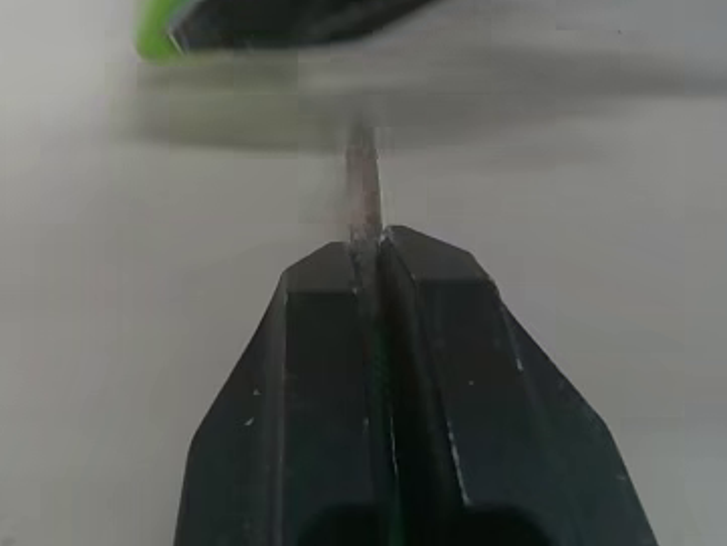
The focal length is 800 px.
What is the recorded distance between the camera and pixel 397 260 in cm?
8.3

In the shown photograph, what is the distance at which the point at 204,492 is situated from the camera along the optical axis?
6.3 cm

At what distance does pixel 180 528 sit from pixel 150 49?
0.090 m

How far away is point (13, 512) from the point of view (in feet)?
0.294

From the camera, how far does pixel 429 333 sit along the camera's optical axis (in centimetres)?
7.1

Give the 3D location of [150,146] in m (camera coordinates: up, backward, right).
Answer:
(0.021, -0.127, -0.035)

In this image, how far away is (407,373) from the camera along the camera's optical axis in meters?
0.072

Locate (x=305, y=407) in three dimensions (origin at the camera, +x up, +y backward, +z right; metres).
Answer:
(-0.011, -0.065, -0.005)

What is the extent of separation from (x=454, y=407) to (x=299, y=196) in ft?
0.205

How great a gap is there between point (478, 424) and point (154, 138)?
0.277 ft

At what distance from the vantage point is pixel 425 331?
0.234 feet

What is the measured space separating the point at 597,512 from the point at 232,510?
2.7 cm

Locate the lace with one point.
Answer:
[361, 176]

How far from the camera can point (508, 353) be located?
0.233 feet

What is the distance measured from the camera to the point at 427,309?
0.073m
